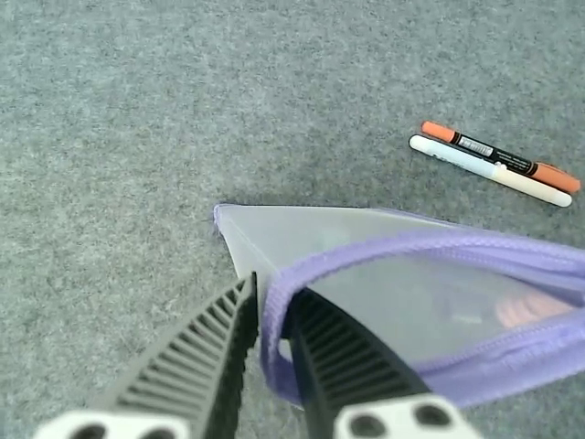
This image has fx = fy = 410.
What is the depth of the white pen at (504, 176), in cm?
34.5
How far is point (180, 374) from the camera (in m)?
0.087
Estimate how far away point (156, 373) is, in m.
0.087
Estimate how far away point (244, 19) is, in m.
0.347
